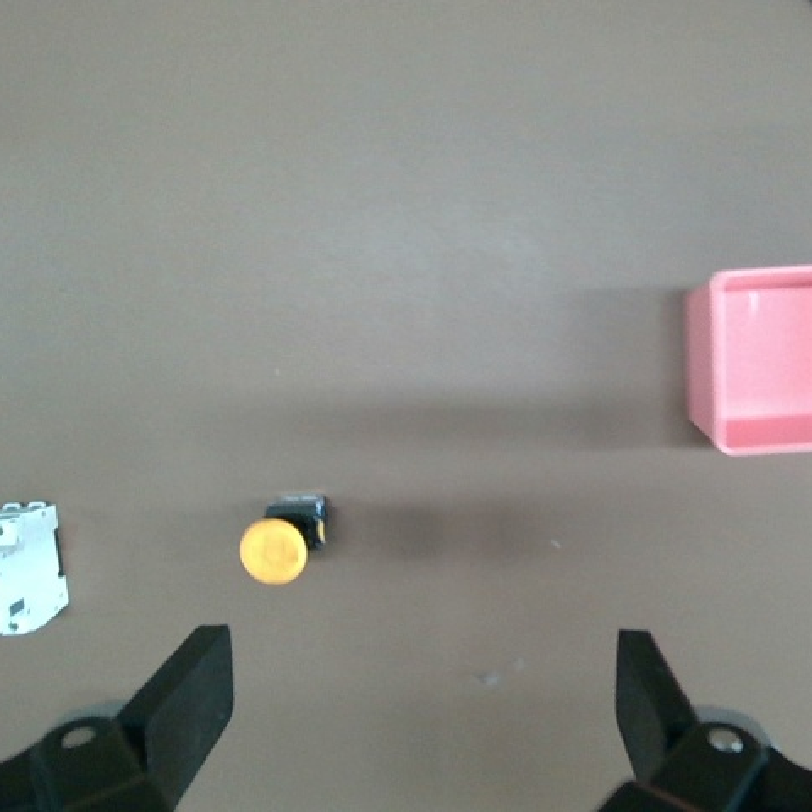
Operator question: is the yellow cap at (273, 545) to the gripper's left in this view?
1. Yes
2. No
1
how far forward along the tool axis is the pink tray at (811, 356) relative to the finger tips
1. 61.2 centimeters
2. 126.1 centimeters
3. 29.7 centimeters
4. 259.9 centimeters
3
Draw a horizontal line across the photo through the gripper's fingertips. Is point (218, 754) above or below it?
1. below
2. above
1
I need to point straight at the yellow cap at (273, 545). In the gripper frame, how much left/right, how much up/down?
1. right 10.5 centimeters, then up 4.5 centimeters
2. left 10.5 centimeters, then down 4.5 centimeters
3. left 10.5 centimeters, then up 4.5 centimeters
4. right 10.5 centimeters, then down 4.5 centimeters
2
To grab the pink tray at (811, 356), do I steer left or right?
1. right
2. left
1
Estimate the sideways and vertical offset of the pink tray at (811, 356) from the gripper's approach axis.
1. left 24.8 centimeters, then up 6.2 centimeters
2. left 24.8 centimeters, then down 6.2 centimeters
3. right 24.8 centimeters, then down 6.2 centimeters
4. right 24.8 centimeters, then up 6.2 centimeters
4
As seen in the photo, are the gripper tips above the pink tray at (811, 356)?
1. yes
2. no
2
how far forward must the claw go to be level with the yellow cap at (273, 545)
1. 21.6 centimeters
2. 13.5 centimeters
1
